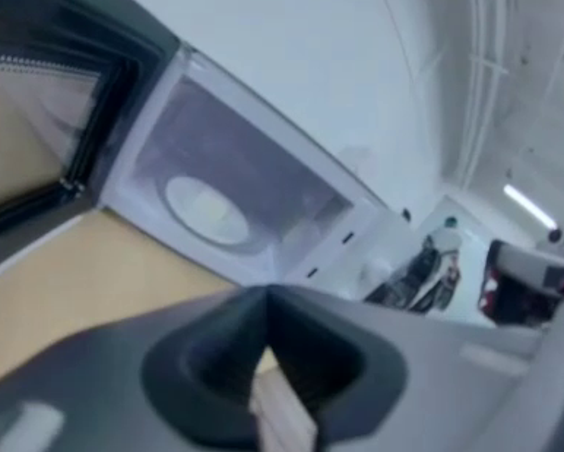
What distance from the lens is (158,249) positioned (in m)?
0.29

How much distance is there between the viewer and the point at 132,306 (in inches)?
8.27

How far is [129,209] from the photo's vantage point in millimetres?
254

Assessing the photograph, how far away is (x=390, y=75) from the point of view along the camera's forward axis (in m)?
1.27

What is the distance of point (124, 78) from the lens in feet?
0.45

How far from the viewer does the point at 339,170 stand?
0.885 ft

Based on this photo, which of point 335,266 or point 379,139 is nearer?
point 335,266

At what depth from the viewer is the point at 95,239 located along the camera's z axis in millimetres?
223

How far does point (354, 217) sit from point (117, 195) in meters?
0.32

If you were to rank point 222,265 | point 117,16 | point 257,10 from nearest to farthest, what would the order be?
point 117,16
point 222,265
point 257,10

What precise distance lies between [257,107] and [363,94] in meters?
1.38

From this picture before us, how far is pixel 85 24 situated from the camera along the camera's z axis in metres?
0.06

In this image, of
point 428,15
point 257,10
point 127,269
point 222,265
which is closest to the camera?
point 127,269

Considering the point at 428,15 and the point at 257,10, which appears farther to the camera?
the point at 428,15

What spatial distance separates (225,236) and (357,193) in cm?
20.4

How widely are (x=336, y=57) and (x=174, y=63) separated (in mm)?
1155

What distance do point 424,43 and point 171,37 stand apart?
6.967ft

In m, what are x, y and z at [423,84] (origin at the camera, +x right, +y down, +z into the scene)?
(1.314, -1.205, 1.548)

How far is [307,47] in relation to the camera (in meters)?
0.83

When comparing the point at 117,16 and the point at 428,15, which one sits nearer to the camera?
the point at 117,16

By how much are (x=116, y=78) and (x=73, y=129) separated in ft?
0.19

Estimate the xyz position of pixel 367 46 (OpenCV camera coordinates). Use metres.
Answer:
(0.543, -1.043, 1.003)

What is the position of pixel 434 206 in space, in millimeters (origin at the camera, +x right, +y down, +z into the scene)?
(2704, -233, 3539)
